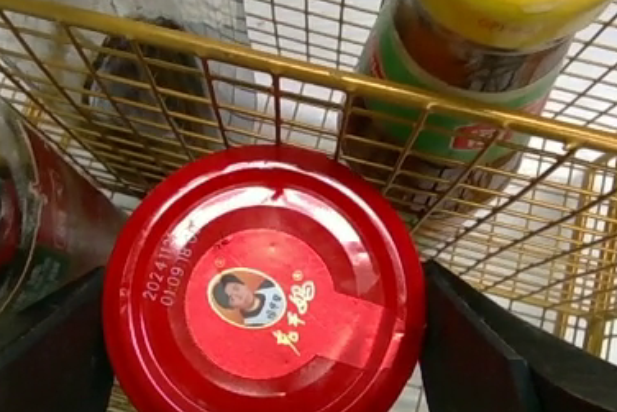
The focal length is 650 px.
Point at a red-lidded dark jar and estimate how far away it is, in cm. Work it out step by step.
Location: (266, 291)
Edge pixels: (104, 307), (424, 307)
Apparent span = 424 − 104 = 320 px
Actual span ≈ 6.3 cm
Depth = focal length × actual span / apparent span = 650 × 6.3 / 320 = 12.8 cm
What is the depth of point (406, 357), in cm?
12.6
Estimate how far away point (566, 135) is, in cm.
10.8
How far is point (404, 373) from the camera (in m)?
0.126
